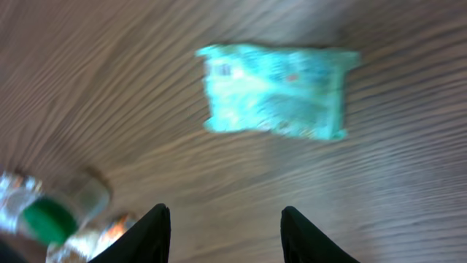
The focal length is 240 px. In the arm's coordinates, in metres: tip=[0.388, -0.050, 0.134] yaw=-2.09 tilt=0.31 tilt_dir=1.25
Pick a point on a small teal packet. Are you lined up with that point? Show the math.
Small teal packet: pixel (274, 87)
Going straight down, the gripper lands at: (274, 109)
Error right in the picture ≈ -0.001 m
Error up in the picture ≈ 0.018 m
Picture right, in the arm's axes = (cos(yaw), sin(yaw)) = (cos(-2.09), sin(-2.09)) = (-0.496, -0.868)
Picture up, in the arm's axes = (-sin(yaw), cos(yaw)) = (0.868, -0.496)
Move = error right × picture right + error up × picture up = -0.001 × (-0.496, -0.868) + 0.018 × (0.868, -0.496) = (0.016, -0.008) m
Goal = tip + move = (0.388, -0.050) + (0.016, -0.008) = (0.404, -0.058) m
Distance to move = √(0.016² + (-0.008)²) = 0.018 m
Lined up (within 0.02 m)? 0.018 < 0.02, so yes
